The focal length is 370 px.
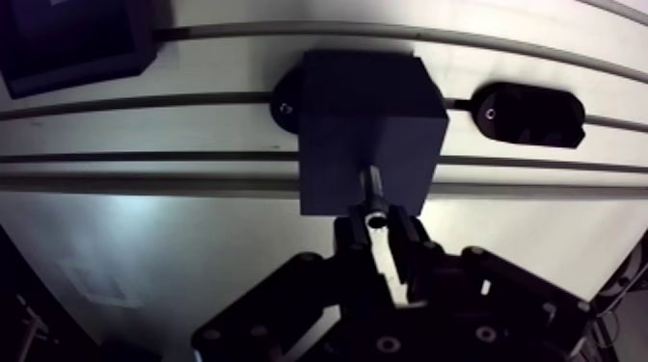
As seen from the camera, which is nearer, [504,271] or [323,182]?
[504,271]

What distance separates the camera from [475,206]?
0.30 meters

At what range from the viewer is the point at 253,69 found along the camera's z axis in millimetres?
234

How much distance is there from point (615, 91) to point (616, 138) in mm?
53

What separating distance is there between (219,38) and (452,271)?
0.19 metres

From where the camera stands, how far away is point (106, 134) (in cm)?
26.6

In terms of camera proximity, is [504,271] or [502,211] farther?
[502,211]

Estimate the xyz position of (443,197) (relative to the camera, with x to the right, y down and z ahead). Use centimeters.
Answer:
(11.0, 1.1, 29.3)

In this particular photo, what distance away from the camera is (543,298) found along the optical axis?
100 millimetres

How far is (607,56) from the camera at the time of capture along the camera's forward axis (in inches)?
8.13

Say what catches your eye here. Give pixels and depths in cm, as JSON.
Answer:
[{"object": "dark cube-shaped block", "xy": [371, 105], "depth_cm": 17.7}, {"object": "small black oval holder", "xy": [530, 114], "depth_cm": 22.0}]

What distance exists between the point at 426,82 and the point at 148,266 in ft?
1.06

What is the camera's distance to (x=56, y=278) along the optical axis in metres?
0.40

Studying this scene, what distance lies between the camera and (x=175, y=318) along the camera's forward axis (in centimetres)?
43.4

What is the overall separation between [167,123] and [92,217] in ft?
0.46

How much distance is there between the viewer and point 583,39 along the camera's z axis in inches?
7.95

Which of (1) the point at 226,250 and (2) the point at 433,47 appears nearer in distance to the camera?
(2) the point at 433,47

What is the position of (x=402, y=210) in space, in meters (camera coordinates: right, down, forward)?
(0.043, 0.012, 0.168)
